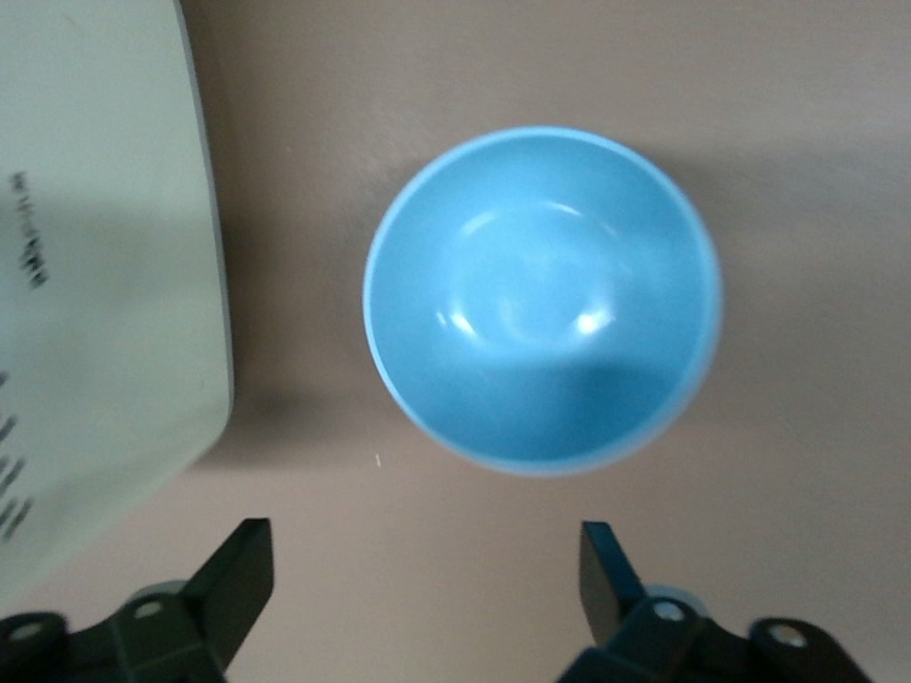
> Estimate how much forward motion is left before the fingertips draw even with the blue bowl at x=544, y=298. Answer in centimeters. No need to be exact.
9
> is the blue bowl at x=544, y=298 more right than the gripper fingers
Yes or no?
Yes
